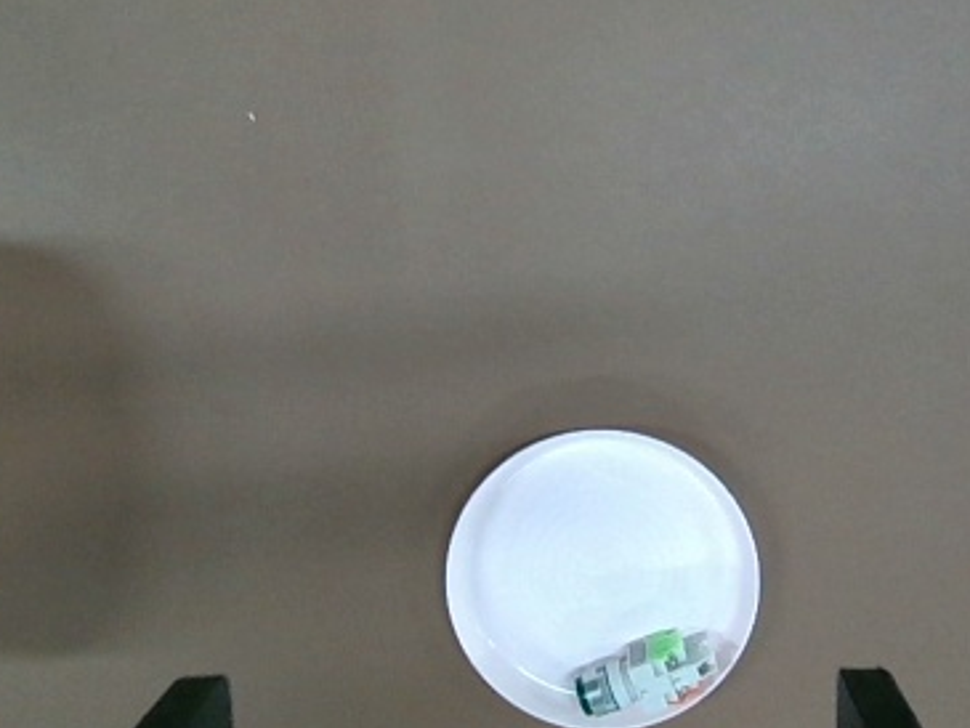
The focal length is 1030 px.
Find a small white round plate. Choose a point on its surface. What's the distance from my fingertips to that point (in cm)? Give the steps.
Where the fingertips would meet: at (536, 692), depth ≈ 16.4 cm
Small white round plate: at (601, 538), depth ≈ 61.2 cm
Forward = object depth − fingertip depth = 61.2 − 16.4 = 44.8 cm
Right of the fingertips ≈ 1.0 cm
Down from the fingertips ≈ 7.1 cm
Straight-line distance = √(forward² + right² + down²) = √(44.8² + 1.0² + 7.1²) = 45.4 cm
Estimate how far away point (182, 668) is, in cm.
62.9
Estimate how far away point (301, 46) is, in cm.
58.8
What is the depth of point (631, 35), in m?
0.58
